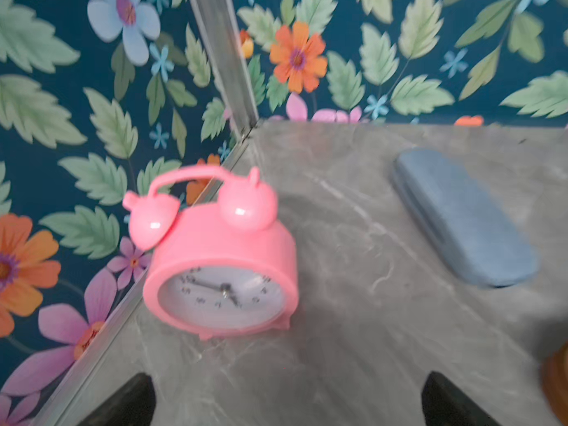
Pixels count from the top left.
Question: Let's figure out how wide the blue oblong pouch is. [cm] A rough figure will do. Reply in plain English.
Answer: The blue oblong pouch: about 6 cm.

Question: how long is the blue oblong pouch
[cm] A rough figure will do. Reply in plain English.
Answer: around 15 cm

